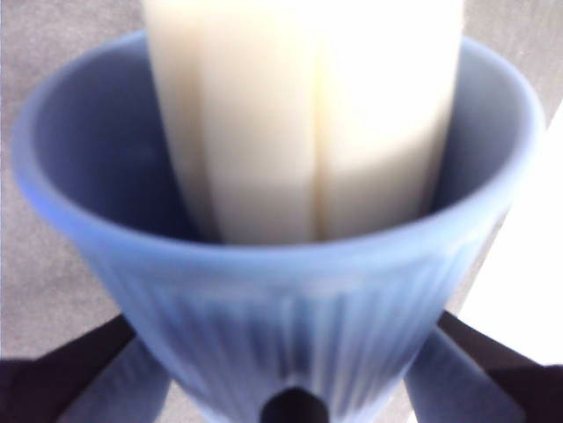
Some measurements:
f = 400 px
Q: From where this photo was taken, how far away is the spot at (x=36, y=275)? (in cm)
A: 17 cm
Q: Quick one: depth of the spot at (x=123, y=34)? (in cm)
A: 15 cm
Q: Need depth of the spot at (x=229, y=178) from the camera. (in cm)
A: 9 cm
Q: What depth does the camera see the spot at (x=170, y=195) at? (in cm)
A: 11 cm
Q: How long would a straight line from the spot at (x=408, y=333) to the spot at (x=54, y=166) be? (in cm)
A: 7 cm
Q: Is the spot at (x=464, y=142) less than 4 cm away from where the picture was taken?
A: no
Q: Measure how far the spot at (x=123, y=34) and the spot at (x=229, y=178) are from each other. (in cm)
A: 10 cm
